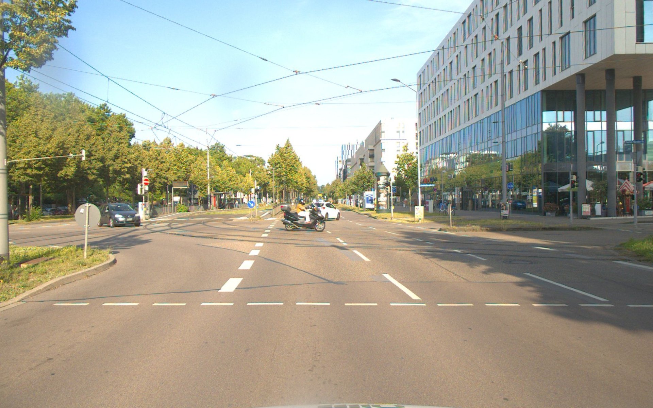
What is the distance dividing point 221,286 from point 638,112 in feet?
144

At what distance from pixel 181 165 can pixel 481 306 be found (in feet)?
197

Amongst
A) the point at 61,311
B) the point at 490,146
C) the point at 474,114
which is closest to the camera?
the point at 61,311

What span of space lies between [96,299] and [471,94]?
68.0 m

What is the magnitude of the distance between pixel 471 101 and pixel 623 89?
78.2ft

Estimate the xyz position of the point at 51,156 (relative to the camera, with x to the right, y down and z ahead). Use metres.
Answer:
(-27.67, -4.20, 54.28)

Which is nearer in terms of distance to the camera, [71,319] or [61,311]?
[71,319]

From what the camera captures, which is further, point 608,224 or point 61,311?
point 608,224

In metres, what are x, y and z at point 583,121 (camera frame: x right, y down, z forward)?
(19.53, -5.86, 42.54)

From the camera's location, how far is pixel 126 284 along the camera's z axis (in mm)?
9889

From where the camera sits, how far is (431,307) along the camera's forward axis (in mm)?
7895

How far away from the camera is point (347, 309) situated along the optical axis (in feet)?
25.1

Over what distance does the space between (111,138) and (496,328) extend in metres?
75.5

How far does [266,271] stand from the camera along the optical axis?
11.7 metres

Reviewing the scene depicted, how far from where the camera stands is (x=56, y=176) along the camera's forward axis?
62.9 meters

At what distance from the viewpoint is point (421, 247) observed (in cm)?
1738

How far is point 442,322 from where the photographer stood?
6.90m

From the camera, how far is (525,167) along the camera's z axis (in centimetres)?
5272

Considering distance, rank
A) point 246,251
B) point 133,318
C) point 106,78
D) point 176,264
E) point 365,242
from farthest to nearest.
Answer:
1. point 106,78
2. point 365,242
3. point 246,251
4. point 176,264
5. point 133,318

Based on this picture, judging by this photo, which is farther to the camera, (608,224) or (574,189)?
(574,189)

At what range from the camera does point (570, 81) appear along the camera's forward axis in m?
45.3

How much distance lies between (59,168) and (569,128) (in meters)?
49.8

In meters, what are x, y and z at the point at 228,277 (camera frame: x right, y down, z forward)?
(-2.03, 1.43, 10.77)
